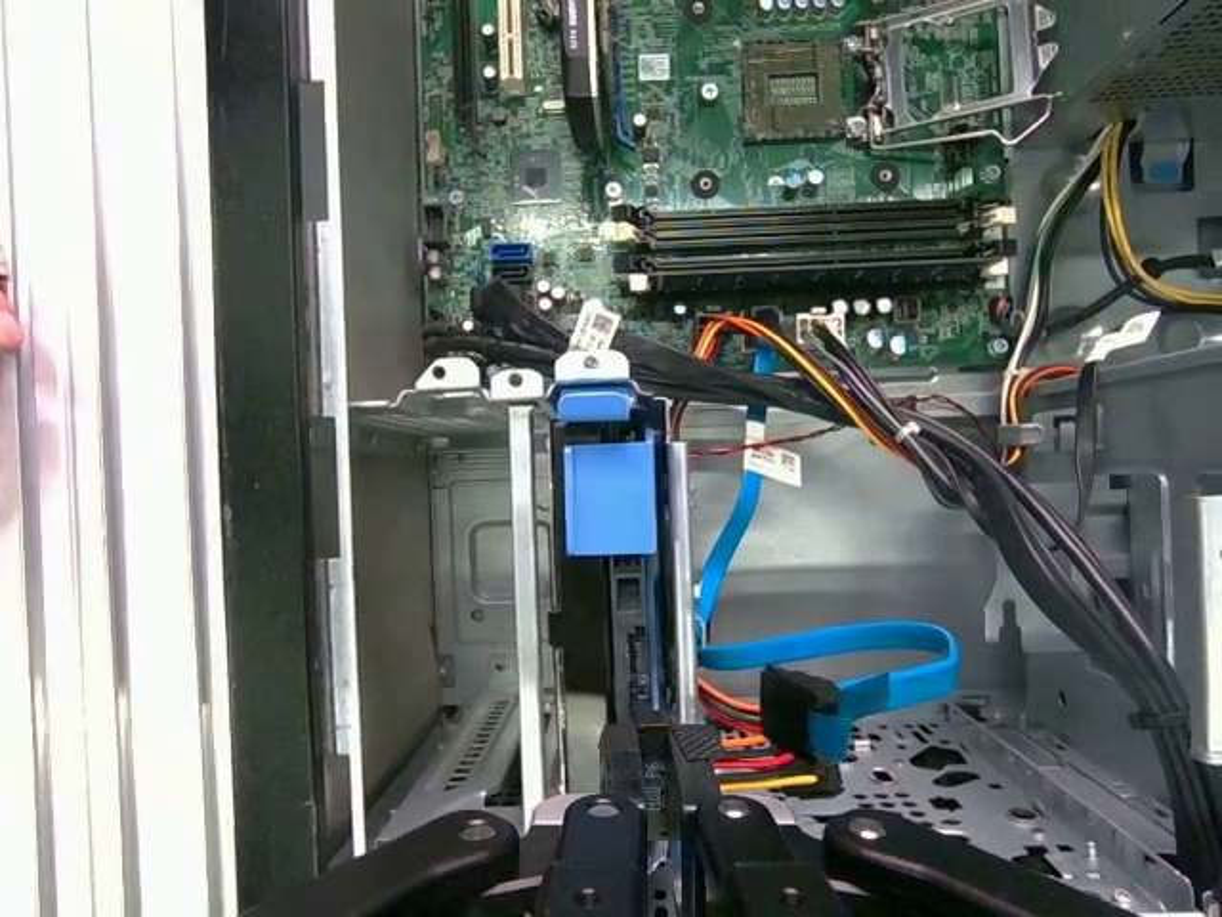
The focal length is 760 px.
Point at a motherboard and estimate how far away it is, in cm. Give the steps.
Location: (663, 161)
Opposite edges: (422, 184), (1005, 184)
Size in the image = 1005 − 422 = 583 px
True size ≈ 24.6 cm
Depth = focal length × true size / size in the image = 760 × 24.6 / 583 = 32.1 cm
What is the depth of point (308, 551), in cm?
16.7
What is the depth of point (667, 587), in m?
0.19
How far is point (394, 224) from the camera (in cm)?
28.3
